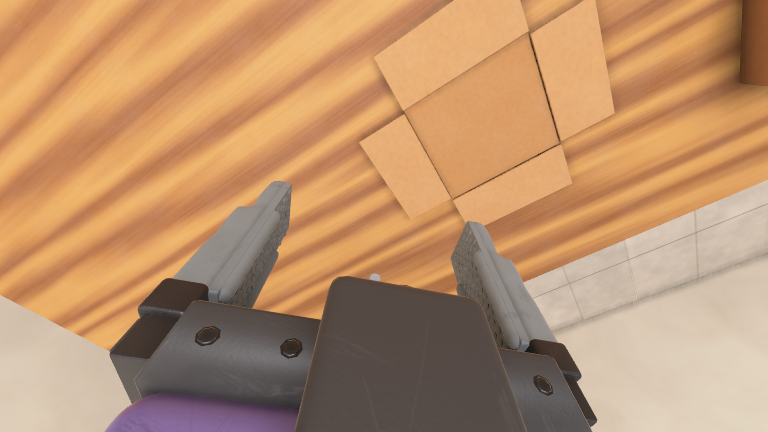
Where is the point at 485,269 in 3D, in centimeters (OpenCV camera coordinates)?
(4.4, 2.3, 12.3)

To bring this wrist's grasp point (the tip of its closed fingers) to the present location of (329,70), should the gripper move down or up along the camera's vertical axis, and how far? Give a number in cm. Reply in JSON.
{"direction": "up", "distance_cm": 15.3}

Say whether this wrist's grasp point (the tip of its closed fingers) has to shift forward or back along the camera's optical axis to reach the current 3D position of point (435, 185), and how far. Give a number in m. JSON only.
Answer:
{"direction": "forward", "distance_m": 0.197}

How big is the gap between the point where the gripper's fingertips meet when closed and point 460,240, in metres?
0.047

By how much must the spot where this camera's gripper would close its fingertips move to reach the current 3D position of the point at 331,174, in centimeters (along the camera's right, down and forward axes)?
(-6.1, -5.5, 19.2)

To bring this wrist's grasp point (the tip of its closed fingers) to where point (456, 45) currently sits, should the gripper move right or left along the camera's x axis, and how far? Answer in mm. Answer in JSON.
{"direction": "right", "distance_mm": 75}

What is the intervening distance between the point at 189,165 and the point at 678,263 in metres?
2.104

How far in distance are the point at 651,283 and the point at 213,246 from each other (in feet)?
6.928

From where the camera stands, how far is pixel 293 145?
33.0 cm

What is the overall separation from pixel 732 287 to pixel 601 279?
0.592 metres

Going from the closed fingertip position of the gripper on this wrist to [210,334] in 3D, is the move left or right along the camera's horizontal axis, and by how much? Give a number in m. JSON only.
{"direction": "left", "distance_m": 0.034}

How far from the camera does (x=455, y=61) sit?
0.934 feet

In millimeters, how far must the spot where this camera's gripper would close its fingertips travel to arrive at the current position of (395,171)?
196

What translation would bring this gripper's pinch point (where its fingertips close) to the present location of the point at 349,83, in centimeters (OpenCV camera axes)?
(-3.2, -14.3, 14.0)

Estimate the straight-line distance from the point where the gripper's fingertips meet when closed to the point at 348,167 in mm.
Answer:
203

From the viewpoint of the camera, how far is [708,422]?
1154 mm

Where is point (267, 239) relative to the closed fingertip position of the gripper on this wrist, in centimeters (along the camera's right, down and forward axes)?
(-4.2, 0.5, -4.7)

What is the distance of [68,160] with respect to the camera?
33.1 cm

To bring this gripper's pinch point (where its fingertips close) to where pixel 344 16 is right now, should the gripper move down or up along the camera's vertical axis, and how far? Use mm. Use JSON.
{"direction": "up", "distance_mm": 192}

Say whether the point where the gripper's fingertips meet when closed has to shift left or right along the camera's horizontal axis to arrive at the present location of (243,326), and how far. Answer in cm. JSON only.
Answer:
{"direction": "left", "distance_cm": 2.8}
